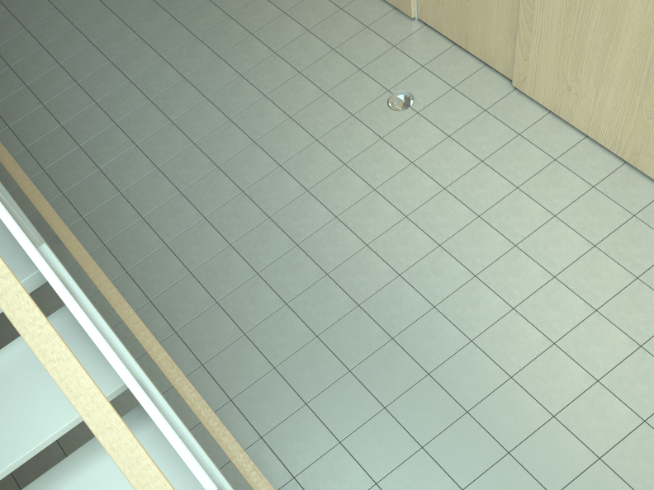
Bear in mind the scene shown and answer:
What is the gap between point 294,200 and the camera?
4.95 m

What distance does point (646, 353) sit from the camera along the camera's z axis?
3.83 metres

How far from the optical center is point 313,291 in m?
4.45

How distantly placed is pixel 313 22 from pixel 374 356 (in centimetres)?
306

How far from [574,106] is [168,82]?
3.02 meters

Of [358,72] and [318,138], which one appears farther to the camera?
[358,72]

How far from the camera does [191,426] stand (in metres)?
3.98

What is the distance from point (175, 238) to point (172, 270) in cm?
27

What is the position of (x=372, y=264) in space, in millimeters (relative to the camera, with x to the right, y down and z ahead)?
(286, 126, 4509)

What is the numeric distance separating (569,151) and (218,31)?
2.98 meters

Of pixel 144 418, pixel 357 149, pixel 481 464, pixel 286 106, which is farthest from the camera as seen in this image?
pixel 286 106

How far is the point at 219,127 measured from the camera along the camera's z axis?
5.51m

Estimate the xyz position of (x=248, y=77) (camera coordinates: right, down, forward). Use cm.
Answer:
(-60, -121, 579)

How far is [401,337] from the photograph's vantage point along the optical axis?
13.6 feet

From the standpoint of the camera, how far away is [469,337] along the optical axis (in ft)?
13.3

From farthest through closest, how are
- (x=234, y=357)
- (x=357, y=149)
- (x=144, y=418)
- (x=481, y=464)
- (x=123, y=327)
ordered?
(x=357, y=149) → (x=123, y=327) → (x=234, y=357) → (x=481, y=464) → (x=144, y=418)

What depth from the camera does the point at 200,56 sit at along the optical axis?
6050mm

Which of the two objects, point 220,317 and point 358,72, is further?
point 358,72

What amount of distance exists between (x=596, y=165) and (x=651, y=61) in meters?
0.73

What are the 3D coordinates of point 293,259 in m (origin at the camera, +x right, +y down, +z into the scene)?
(-0.22, 0.10, 4.63)

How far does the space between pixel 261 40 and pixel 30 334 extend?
4.56 m

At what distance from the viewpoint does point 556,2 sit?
179 inches

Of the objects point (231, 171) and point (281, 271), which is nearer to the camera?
point (281, 271)
